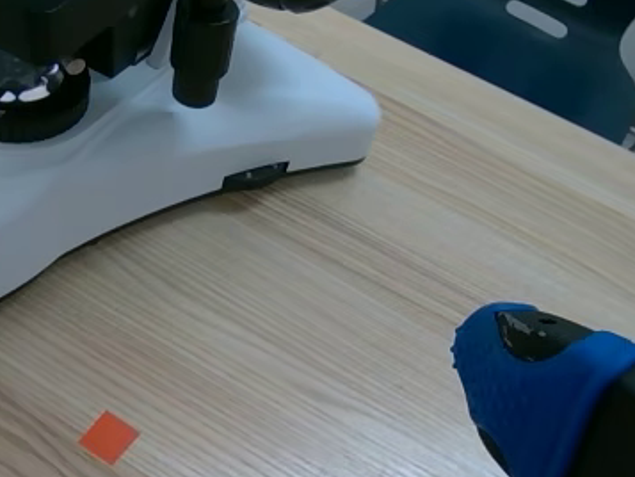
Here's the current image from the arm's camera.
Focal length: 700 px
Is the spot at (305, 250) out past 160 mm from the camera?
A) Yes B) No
A

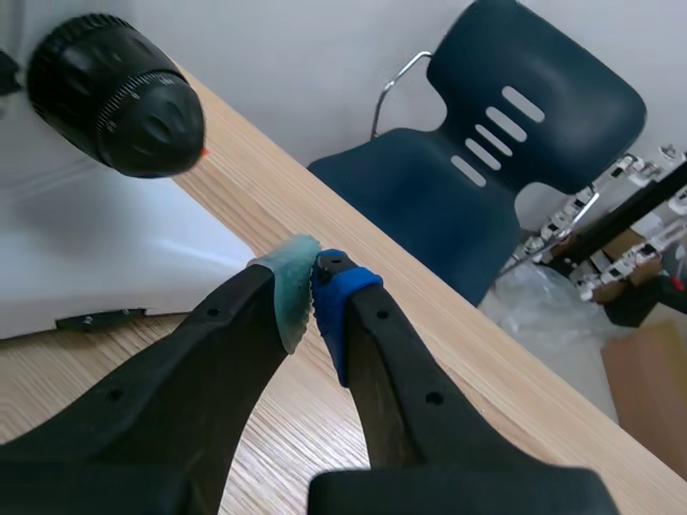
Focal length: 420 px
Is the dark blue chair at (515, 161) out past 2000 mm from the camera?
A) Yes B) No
B

